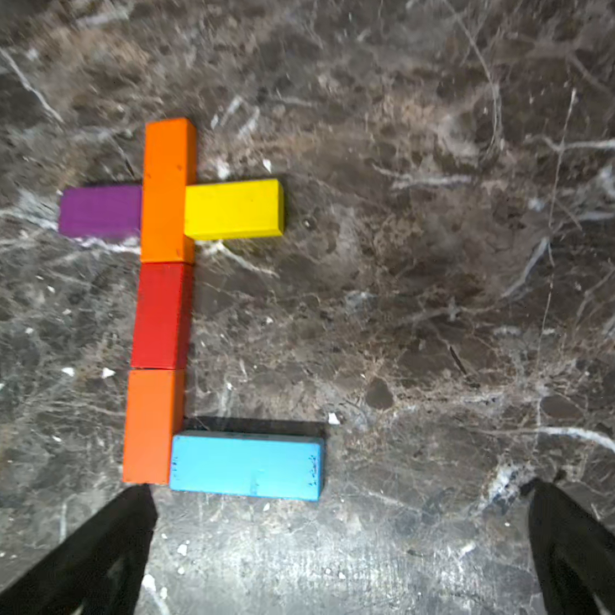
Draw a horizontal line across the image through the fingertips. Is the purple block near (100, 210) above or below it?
above
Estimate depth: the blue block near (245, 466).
20.8 cm
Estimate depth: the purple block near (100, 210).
24.1 cm
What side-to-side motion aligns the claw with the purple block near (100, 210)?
left by 15.4 cm
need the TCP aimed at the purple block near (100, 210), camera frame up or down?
up
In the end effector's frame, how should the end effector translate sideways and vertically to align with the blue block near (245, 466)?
left by 5.1 cm / down by 8.6 cm
